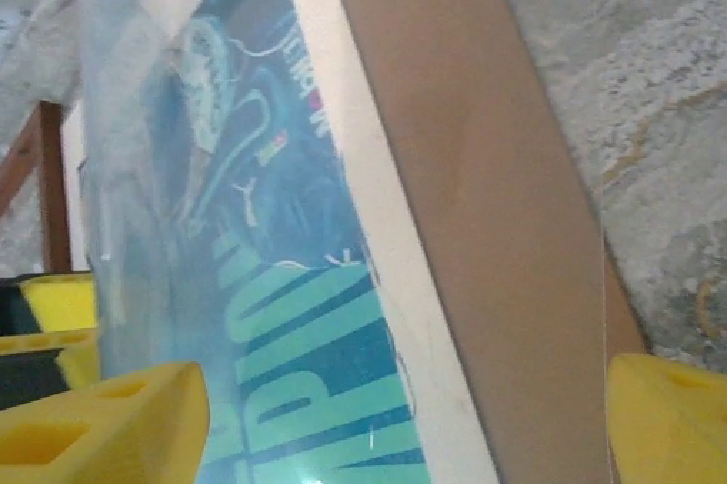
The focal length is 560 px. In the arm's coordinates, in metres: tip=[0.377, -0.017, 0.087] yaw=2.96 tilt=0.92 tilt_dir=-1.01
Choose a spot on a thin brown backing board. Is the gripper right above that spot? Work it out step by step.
Thin brown backing board: at (509, 230)
Where the gripper would land: (583, 342)
Gap right in the picture ≈ -0.020 m
Gap up in the picture ≈ 0.030 m
Picture right, in the arm's axes = (cos(yaw), sin(yaw)) = (cos(2.96), sin(2.96)) = (-0.984, 0.181)
Picture up, in the arm's axes = (-sin(yaw), cos(yaw)) = (-0.181, -0.984)
Move = gap right × picture right + gap up × picture up = -0.020 × (-0.984, 0.181) + 0.030 × (-0.181, -0.984) = (0.014, -0.033) m
Goal = tip + move = (0.377, -0.017) + (0.014, -0.033) = (0.391, -0.050) m
Distance to move = √(0.014² + (-0.033)²) = 0.036 m
Lined up (within 0.02 m)? 0.036 ≥ 0.02, so no
